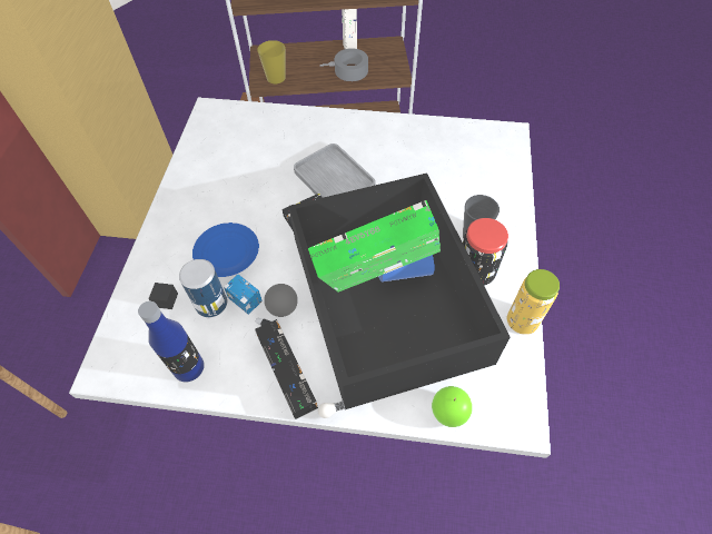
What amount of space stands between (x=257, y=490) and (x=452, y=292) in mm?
1009

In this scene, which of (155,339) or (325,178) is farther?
(325,178)

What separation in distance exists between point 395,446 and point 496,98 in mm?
1798

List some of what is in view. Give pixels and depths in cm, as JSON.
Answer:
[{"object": "can", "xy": [203, 287], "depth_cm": 99.1}, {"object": "bottle", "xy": [171, 344], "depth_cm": 89.3}, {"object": "box", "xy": [243, 294], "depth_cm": 106.1}, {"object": "cube", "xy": [164, 295], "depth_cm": 107.1}]

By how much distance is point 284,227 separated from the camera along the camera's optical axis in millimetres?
1209

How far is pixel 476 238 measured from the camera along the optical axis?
102.2cm

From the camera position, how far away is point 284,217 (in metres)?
1.223

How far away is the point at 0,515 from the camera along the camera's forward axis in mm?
1656

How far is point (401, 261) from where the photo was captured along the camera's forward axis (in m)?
1.015

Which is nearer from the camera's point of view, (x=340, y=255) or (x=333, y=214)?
(x=340, y=255)

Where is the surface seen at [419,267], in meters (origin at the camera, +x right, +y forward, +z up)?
(0.128, 1.072, -0.001)

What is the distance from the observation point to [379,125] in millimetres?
1387

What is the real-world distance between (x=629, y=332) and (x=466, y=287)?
123.7 cm

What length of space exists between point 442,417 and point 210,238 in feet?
2.051

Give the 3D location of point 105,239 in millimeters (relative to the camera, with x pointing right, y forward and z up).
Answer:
(-1044, 2230, 113)

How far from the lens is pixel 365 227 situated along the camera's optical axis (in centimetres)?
91.2

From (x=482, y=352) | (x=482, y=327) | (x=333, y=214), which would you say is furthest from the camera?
(x=333, y=214)

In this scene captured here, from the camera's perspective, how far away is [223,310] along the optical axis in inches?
42.83
